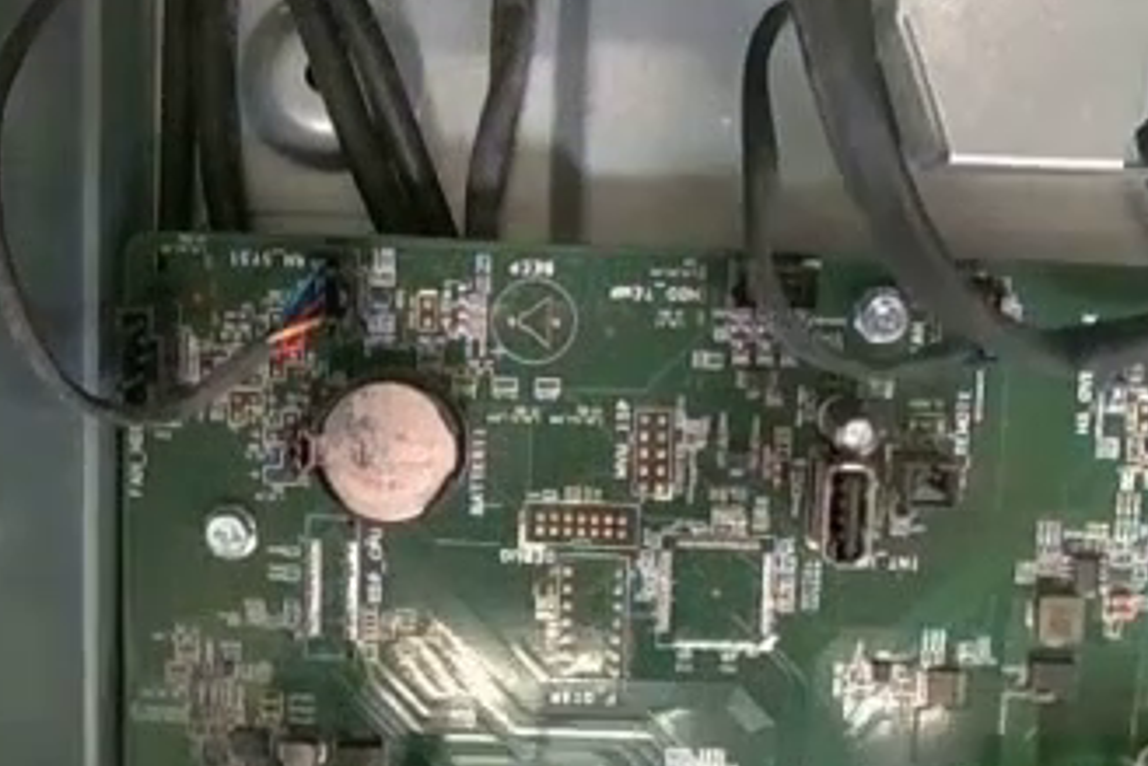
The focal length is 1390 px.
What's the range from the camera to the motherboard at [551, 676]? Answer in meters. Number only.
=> 0.209
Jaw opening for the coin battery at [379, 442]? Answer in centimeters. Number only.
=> 2.0
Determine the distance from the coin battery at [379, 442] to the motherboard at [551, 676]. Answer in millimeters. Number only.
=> 44
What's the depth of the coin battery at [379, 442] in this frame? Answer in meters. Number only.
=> 0.199
